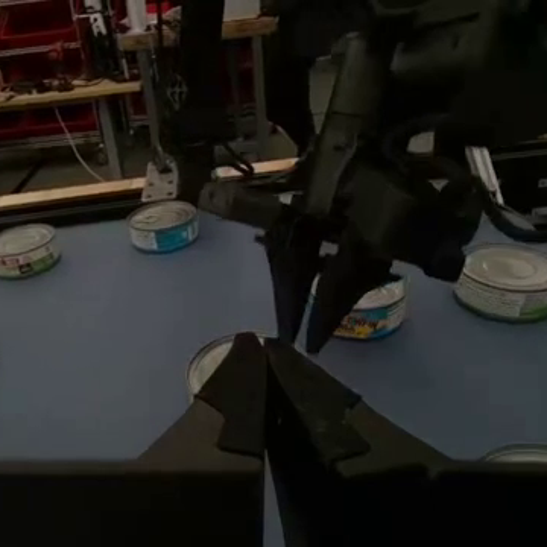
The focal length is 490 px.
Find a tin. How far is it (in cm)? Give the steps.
Position in the image: (163, 222)
Endpoints: (131, 232), (196, 221)
Span in pixels = √((196 − 131)² + (232 − 221)²) = 66 px
True span ≈ 7.8 cm
Distance from the camera = focal length × true span ÷ span in pixels = 490 × 7.8 ÷ 66 = 57.9 cm
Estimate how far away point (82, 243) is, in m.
0.64
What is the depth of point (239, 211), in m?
0.28
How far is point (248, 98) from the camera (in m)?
2.93
